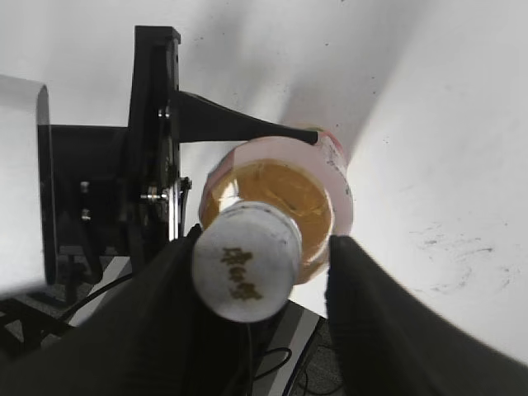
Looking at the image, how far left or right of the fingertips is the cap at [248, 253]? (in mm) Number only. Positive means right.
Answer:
-4
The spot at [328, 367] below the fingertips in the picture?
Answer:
yes
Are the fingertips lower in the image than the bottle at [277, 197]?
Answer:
yes
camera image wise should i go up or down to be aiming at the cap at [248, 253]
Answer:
up
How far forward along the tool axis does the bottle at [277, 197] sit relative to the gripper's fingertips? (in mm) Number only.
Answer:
29
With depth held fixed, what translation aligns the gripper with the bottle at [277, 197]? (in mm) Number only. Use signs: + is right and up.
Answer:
(+6, +9)
